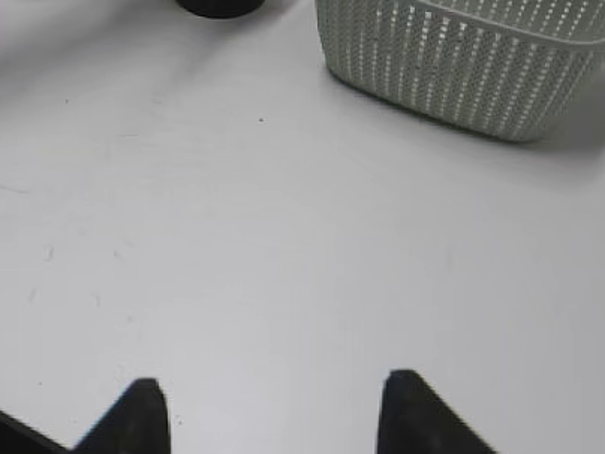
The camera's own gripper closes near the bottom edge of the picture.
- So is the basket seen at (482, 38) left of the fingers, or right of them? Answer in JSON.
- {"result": "right"}
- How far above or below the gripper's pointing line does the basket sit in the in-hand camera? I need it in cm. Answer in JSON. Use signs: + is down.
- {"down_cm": -2.1}
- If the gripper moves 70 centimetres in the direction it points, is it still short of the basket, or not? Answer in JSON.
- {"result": false}
